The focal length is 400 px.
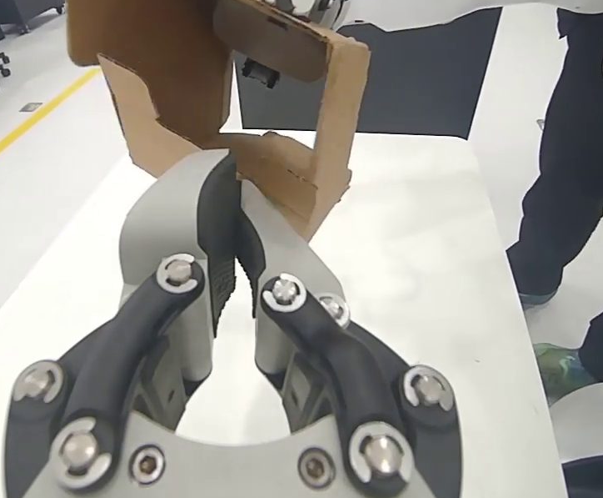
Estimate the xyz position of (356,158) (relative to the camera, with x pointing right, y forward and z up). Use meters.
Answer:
(0.089, 0.650, 0.146)

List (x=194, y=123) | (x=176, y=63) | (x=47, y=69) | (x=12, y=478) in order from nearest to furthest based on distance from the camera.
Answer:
1. (x=12, y=478)
2. (x=176, y=63)
3. (x=194, y=123)
4. (x=47, y=69)

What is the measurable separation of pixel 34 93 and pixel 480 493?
3030 mm

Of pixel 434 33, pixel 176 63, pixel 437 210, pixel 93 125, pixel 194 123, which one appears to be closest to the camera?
pixel 176 63

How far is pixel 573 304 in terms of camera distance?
1.277 metres

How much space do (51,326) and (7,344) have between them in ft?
0.172

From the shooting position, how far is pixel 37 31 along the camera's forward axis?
3.295 metres

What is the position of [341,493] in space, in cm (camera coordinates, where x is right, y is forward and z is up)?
(0.6, 6.9, -3.8)

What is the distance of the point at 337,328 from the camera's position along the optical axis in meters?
0.087

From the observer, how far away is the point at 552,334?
47.76 inches

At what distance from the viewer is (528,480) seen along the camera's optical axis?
0.358 metres

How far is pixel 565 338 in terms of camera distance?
120.5 centimetres

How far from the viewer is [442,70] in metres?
1.131

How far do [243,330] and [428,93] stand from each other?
1.016 m

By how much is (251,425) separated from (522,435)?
229 millimetres

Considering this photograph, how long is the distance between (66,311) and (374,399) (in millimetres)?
487

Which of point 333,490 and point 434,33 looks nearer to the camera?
point 333,490

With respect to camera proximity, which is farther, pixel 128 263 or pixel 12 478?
pixel 128 263

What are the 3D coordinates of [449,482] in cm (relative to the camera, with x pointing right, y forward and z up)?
(2.4, 7.4, -3.8)

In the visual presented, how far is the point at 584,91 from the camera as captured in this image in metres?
0.745

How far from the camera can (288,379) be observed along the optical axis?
0.093 metres

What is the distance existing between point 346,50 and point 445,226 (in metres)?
0.451

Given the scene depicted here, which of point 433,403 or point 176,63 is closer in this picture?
point 433,403
